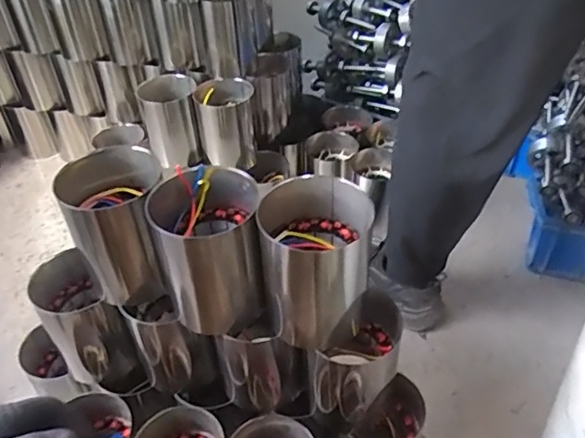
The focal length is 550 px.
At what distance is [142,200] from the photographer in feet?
1.974

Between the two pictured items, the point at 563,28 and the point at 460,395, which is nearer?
the point at 563,28

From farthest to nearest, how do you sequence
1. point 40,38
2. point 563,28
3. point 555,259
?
point 40,38
point 555,259
point 563,28

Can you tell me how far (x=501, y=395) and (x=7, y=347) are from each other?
2.923 ft

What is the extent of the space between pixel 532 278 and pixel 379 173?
385 millimetres

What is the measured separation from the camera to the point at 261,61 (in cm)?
118.4

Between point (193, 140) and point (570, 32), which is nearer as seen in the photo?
point (570, 32)

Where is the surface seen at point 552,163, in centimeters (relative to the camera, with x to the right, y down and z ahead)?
(47.7, -10.3, 100.8)

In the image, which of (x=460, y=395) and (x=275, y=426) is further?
(x=460, y=395)

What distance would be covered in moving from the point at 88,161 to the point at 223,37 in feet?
1.765

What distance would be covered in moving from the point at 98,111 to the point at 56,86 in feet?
0.404

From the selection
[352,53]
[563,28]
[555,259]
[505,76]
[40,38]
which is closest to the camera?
[563,28]

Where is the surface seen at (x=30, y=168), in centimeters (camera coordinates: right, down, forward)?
(-68.2, -13.1, 142.9)

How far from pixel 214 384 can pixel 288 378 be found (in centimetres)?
13.6

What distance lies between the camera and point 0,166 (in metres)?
1.475

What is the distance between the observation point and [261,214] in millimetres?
614

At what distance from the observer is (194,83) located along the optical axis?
3.785ft

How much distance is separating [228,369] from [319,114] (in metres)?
0.766

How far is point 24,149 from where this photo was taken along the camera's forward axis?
1.488m

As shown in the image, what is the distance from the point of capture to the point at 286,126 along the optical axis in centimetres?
129.7

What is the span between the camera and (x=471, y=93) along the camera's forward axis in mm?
670

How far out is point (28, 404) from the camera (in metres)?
0.427

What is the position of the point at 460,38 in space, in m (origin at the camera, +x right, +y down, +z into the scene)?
(0.196, -0.211, 0.641)
